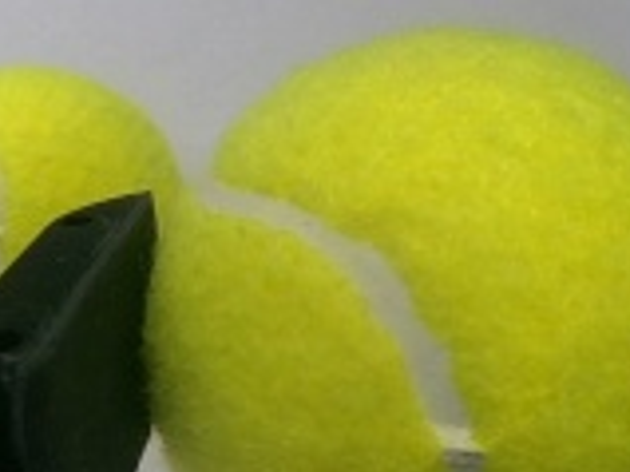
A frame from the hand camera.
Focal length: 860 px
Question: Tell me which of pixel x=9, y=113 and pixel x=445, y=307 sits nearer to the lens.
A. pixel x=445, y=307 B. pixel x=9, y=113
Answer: A

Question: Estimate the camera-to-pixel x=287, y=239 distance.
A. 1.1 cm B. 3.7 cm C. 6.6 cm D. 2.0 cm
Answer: C

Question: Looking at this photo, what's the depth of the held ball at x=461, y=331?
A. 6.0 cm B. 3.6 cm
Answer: A

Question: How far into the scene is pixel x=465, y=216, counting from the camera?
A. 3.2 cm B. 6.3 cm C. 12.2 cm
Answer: B

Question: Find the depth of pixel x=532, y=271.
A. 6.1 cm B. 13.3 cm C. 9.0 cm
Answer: A

